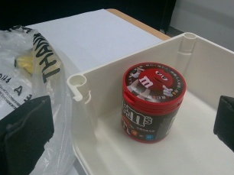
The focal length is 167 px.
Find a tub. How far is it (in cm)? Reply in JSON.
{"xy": [153, 101], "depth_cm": 15.1}
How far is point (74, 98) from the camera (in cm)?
14.2
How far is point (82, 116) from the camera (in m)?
0.156
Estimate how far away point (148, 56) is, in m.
0.211
